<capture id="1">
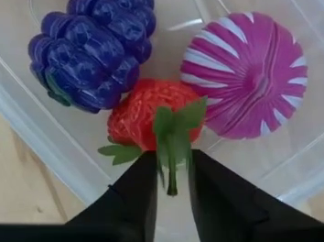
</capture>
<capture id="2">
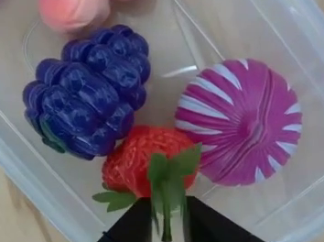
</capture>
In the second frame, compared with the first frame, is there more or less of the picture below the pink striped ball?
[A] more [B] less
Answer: B
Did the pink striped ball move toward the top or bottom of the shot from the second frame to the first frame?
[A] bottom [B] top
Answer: B
